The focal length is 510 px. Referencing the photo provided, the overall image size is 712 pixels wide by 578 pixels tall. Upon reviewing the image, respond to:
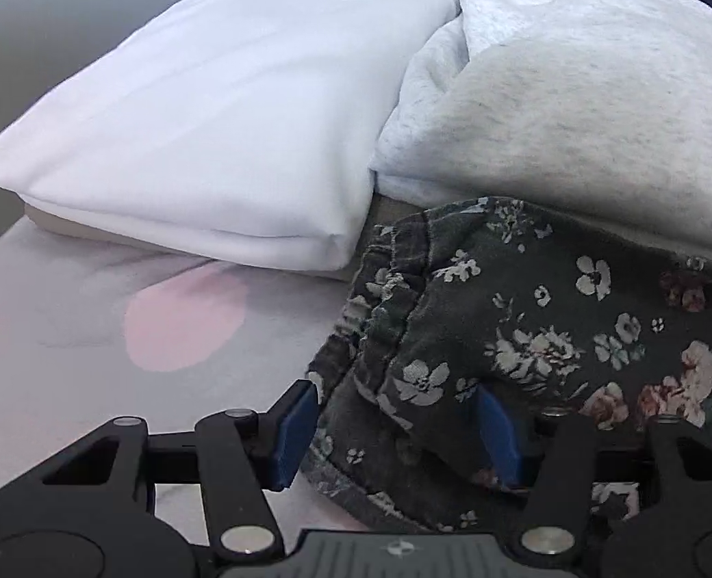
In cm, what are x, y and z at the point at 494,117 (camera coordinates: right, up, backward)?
(5.6, 6.9, -19.2)

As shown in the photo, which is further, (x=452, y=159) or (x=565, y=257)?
(x=452, y=159)

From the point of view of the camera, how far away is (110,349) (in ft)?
0.815

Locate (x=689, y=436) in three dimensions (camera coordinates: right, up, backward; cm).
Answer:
(6.2, -2.9, -7.8)

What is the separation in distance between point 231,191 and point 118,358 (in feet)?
0.351

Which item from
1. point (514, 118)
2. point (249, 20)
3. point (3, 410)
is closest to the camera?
point (514, 118)

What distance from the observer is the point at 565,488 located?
0.071 metres

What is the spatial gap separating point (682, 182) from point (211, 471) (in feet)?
0.624

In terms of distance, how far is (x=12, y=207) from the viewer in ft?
3.519

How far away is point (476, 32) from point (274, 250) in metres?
0.152

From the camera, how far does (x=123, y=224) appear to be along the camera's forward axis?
256 mm

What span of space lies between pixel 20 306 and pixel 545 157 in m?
0.315

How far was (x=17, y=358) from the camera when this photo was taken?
251 millimetres

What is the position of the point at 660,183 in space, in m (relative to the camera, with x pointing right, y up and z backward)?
(0.118, 0.041, -0.170)

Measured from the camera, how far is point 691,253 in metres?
0.176

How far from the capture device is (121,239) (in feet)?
0.962

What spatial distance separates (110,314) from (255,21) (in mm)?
204

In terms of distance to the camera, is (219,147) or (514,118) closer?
(514,118)

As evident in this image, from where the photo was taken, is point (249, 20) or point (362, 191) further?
point (249, 20)

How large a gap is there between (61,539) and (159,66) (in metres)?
0.301

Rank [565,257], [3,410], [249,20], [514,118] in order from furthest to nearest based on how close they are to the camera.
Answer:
[249,20] → [3,410] → [514,118] → [565,257]

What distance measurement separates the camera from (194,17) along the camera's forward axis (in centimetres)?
32.6

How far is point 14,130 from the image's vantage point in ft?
0.920
